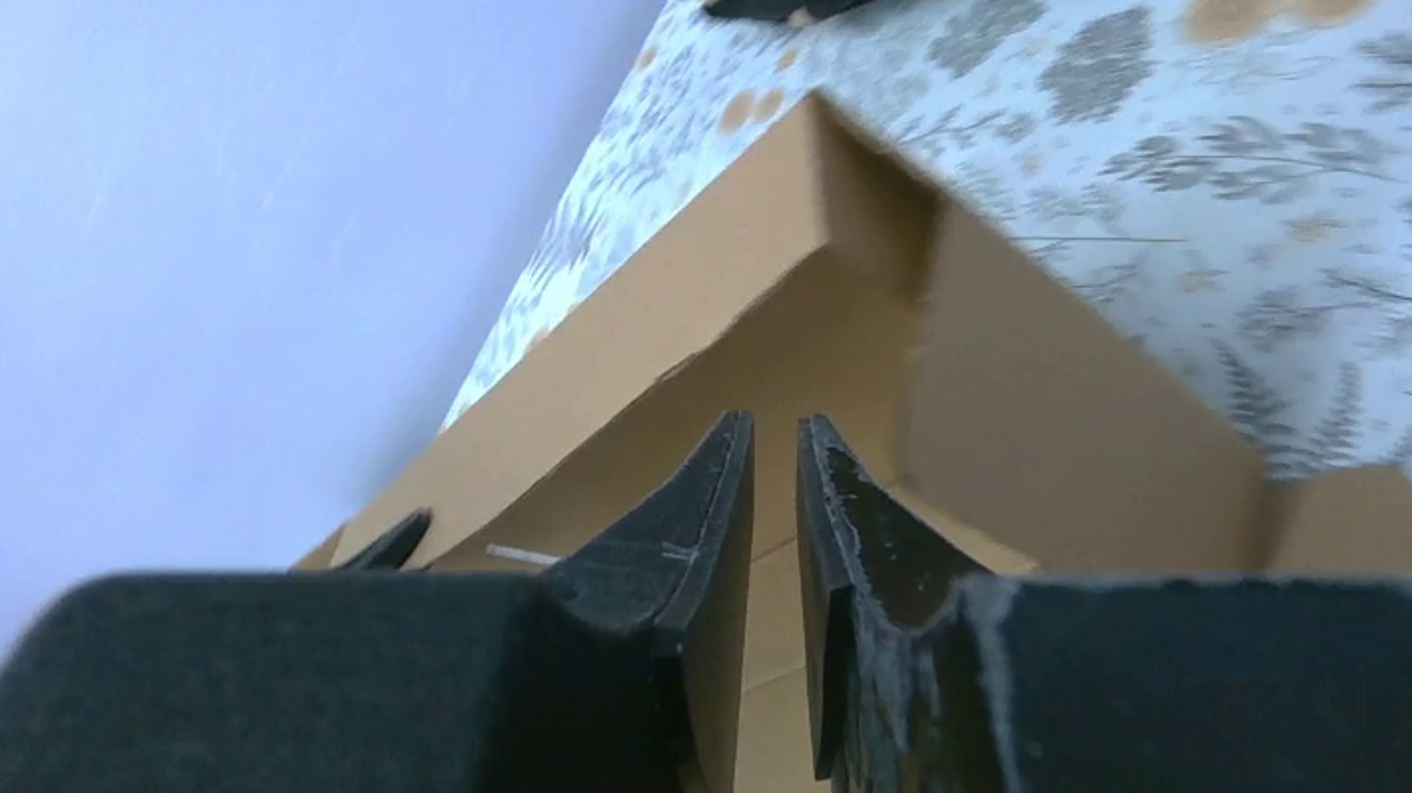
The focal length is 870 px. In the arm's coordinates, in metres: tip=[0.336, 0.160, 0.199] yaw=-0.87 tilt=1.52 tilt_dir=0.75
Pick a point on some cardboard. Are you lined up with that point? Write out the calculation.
Cardboard: pixel (825, 294)
Where the gripper would land if lowered vertically: (1008, 540)
Offset right in the picture ≈ -0.004 m
Offset up in the picture ≈ 0.042 m
Picture right, in the arm's axes = (cos(yaw), sin(yaw)) = (cos(-0.87), sin(-0.87)) = (0.645, -0.764)
Picture up, in the arm's axes = (-sin(yaw), cos(yaw)) = (0.764, 0.645)
Move = offset right × picture right + offset up × picture up = -0.004 × (0.645, -0.764) + 0.042 × (0.764, 0.645) = (0.030, 0.030) m
New position = tip + move = (0.336, 0.160) + (0.030, 0.030) = (0.366, 0.190) m
Distance to move = √(0.030² + 0.030²) = 0.042 m
Lined up (within 0.02 m)? 0.042 ≥ 0.02, so no
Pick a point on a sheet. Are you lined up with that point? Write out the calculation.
Sheet: pixel (1267, 104)
Where the gripper would land if lowered vertically: (1008, 540)
Offset right in the picture ≈ 0.071 m
Offset up in the picture ≈ 0.186 m
Picture right, in the arm's axes = (cos(yaw), sin(yaw)) = (cos(-0.87), sin(-0.87)) = (0.645, -0.764)
Picture up, in the arm's axes = (-sin(yaw), cos(yaw)) = (0.764, 0.645)
Move = offset right × picture right + offset up × picture up = 0.071 × (0.645, -0.764) + 0.186 × (0.764, 0.645) = (0.188, 0.066) m
New position = tip + move = (0.336, 0.160) + (0.188, 0.066) = (0.524, 0.226) m
Distance to move = √(0.188² + 0.066²) = 0.199 m
Lined up (within 0.02 m)? 0.199 ≥ 0.02, so no
